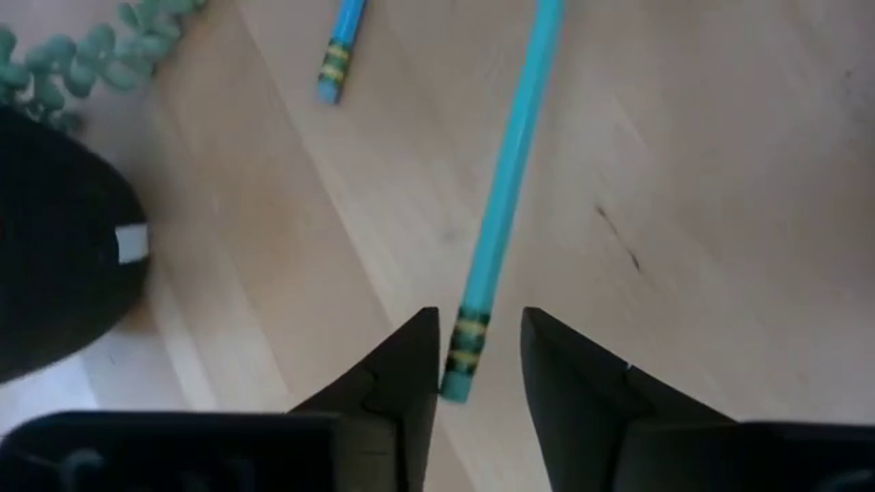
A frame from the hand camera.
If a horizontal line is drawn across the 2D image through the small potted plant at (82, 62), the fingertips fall below it.
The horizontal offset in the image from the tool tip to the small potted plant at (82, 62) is 5.6 inches to the left.
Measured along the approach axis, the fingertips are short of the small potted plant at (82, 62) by 3.0 inches.
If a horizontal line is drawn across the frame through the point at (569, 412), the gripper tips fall above it.
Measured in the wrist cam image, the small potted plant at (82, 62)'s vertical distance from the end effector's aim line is 2.6 inches up.
